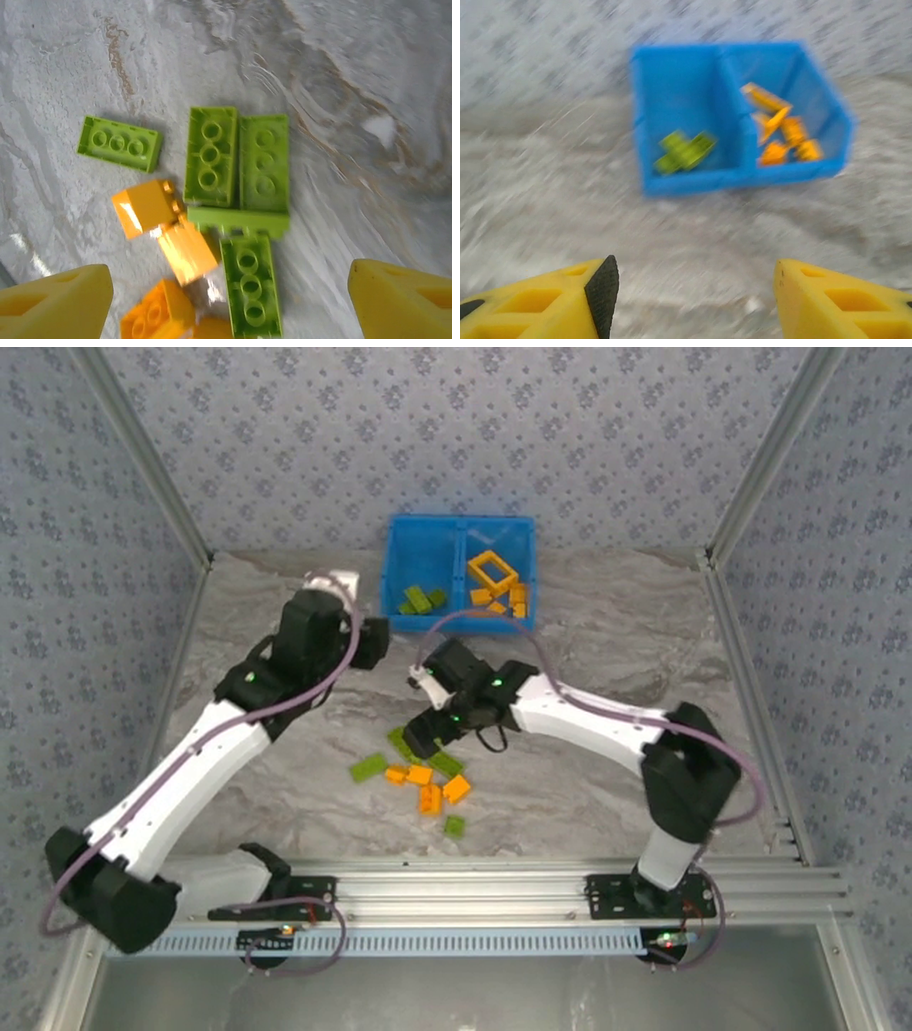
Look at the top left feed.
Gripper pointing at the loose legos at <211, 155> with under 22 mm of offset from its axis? Yes.
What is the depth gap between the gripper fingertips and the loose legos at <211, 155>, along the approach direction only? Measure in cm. 10.2 cm more.
